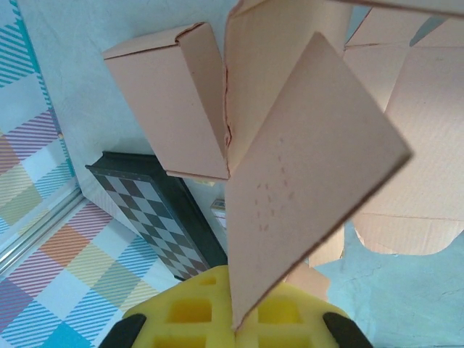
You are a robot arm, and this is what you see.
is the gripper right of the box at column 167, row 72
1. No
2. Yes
2
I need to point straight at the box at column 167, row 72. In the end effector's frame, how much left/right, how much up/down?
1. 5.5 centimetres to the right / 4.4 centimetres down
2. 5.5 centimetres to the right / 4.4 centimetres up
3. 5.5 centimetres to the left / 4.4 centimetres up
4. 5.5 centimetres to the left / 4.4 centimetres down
3
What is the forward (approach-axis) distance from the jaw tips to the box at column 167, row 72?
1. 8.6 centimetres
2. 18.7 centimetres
2
